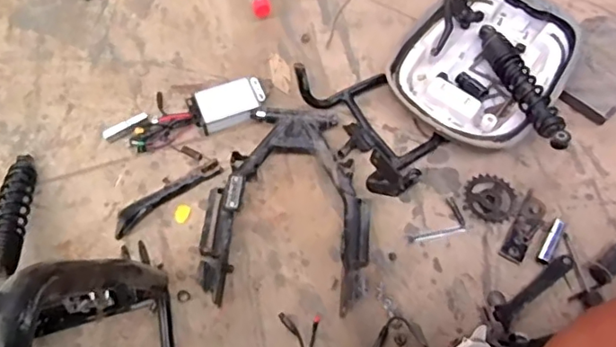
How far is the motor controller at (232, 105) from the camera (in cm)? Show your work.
Endpoints: (194, 114), (264, 88)
Actual span ≈ 13.0 cm
Apparent span = √((264 - 194)² + (114 - 88)²) = 75 px
Focal length ≈ 540 px
Distance = focal length × actual span / apparent span = 540 × 13.0 / 75 = 93.6 cm
